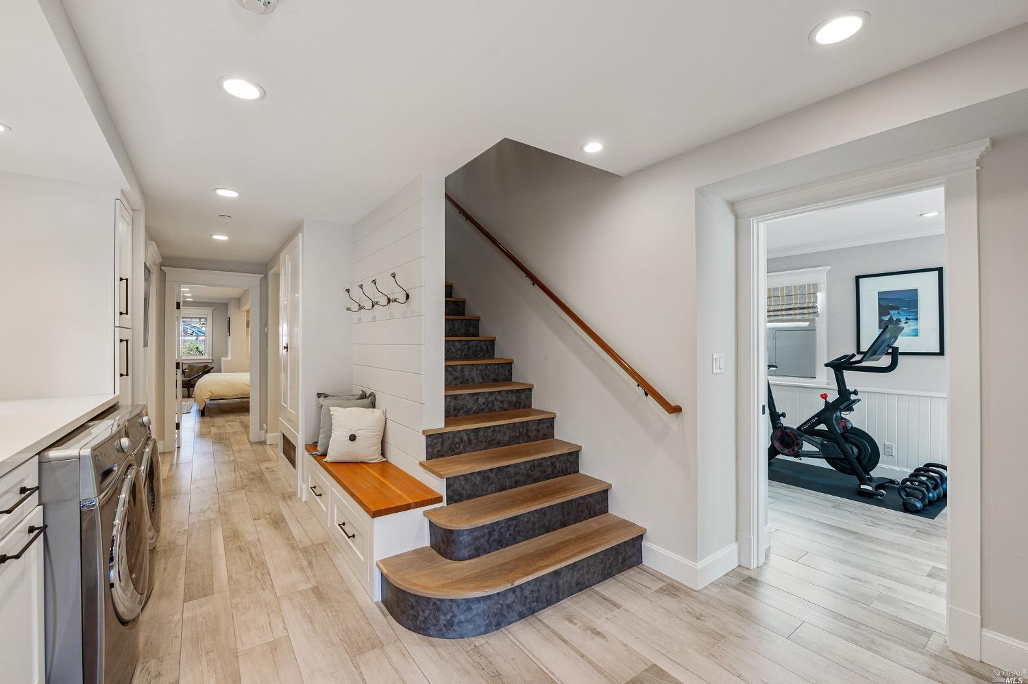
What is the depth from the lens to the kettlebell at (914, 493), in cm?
336.9
